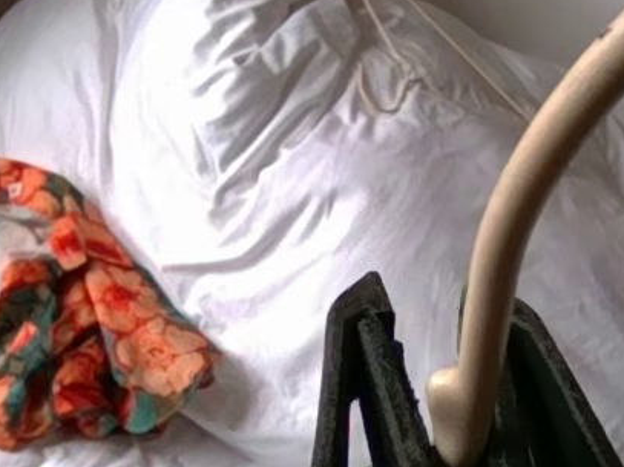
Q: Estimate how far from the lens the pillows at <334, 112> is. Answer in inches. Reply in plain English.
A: Seen from the camera, the pillows at <334, 112> lies at a depth of 42.0in.
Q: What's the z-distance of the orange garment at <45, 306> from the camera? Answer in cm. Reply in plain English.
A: The estimated depth of the orange garment at <45, 306> from the camera is 100.4cm.
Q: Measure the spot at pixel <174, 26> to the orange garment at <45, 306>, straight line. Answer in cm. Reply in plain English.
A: The spot at pixel <174, 26> and the orange garment at <45, 306> are 33.0cm apart.
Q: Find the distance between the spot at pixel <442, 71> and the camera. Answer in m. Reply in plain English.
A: The estimated depth of the spot at pixel <442, 71> from the camera is 1.163m.
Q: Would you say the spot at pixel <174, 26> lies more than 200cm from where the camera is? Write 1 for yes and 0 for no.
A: 0
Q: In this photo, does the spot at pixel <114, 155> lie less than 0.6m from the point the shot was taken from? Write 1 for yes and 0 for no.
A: 0
